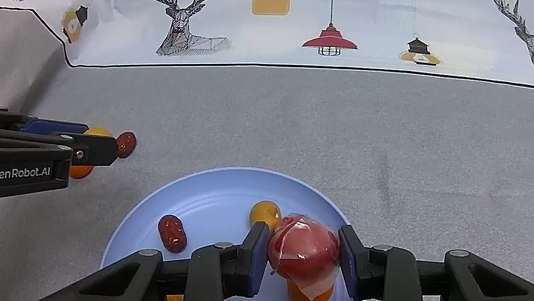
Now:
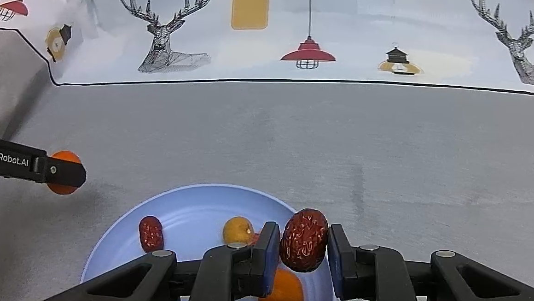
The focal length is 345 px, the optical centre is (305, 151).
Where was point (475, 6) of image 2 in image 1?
[495, 1]
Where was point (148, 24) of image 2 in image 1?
[167, 7]
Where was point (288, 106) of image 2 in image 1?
[312, 92]
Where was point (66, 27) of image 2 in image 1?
[83, 9]
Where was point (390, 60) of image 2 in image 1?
[411, 50]
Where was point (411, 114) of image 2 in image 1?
[434, 104]
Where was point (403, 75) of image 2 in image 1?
[425, 66]
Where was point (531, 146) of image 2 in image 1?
out of view
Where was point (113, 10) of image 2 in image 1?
out of view
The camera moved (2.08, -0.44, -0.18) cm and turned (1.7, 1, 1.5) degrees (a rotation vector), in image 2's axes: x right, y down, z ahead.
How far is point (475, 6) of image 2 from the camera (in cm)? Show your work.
In image 1: (495, 1)
Lens distortion: too large to triangulate
Depth ≈ 50.4 cm
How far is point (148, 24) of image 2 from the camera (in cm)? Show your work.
In image 1: (167, 7)
Lens distortion: too large to triangulate
Depth ≈ 55.1 cm
